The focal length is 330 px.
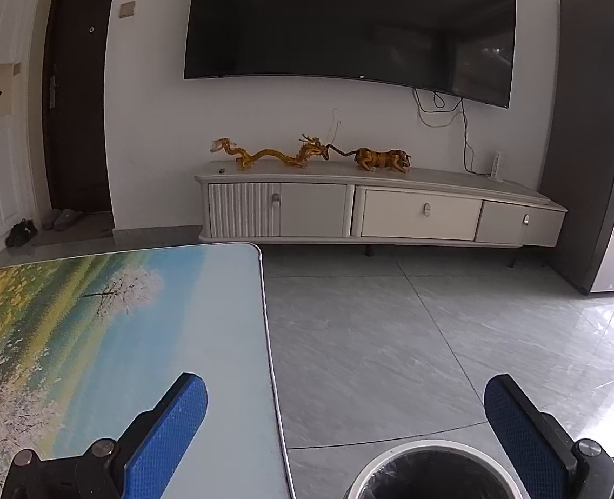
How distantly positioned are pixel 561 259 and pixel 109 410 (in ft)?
6.526

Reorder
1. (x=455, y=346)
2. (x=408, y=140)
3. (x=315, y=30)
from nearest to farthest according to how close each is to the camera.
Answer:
1. (x=455, y=346)
2. (x=315, y=30)
3. (x=408, y=140)

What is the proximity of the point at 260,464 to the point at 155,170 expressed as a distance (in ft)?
5.198

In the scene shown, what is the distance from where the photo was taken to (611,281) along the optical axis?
1214mm

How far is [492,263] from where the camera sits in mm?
1550

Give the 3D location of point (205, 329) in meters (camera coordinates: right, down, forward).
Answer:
(-0.108, 0.081, 0.331)

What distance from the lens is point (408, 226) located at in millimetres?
1402

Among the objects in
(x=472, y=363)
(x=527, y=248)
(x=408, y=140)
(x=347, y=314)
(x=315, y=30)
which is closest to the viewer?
(x=472, y=363)

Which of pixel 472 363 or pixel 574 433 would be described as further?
pixel 472 363

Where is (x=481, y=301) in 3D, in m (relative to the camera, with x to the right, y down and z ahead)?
(0.720, 0.206, 1.228)

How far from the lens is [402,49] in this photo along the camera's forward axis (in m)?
1.273

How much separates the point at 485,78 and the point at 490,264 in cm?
97.2

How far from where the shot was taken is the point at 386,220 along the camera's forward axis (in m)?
1.384

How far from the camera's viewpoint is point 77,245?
164.6cm

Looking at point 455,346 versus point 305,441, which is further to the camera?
point 455,346

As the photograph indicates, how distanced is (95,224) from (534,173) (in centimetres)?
282.3

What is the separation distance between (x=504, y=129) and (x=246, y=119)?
134.0 cm

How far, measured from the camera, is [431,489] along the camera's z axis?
406mm

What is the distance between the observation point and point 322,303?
119.4 centimetres

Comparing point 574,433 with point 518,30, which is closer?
point 574,433

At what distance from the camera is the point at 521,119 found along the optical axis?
1.479 meters

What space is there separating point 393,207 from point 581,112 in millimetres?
1238

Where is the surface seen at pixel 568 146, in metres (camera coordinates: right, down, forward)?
(1.411, -0.623, 1.358)
